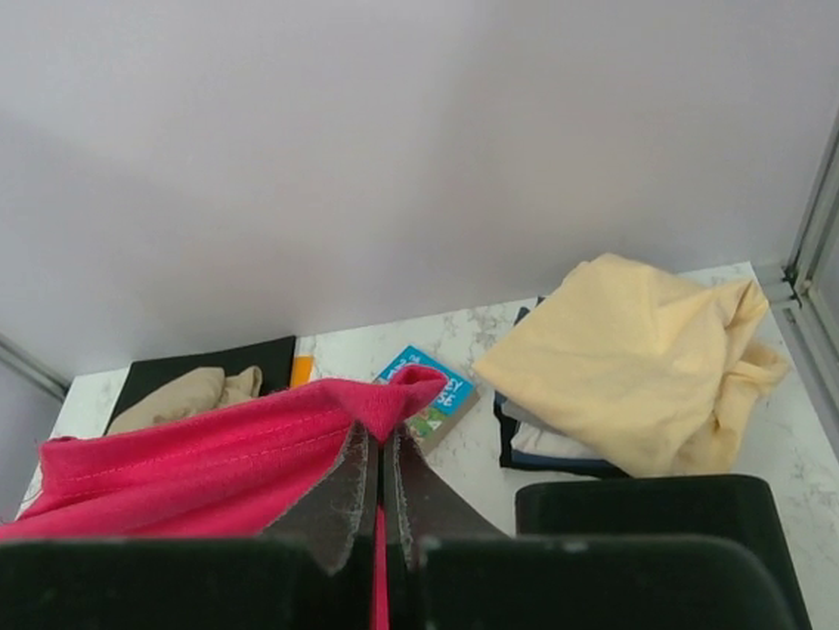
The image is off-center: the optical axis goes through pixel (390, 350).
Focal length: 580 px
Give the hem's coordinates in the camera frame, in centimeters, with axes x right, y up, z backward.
(-0.2, -1.9, -13.2)

